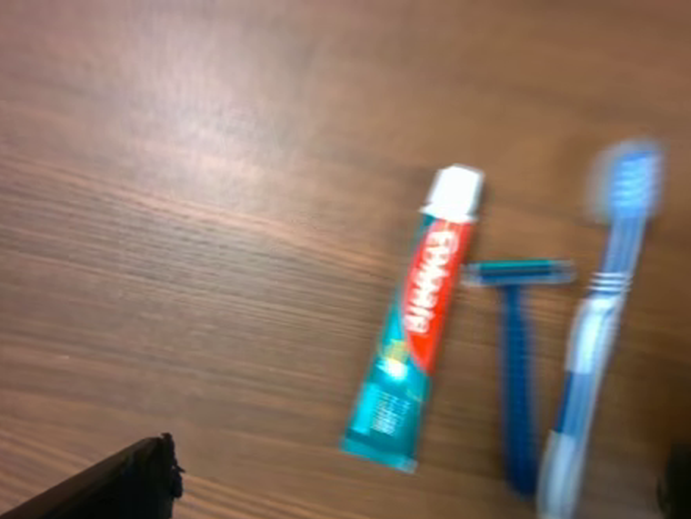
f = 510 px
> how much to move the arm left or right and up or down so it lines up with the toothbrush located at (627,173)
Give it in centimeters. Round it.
9 cm to the right / 2 cm up
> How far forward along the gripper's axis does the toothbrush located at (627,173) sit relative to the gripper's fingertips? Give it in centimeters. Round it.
16 cm
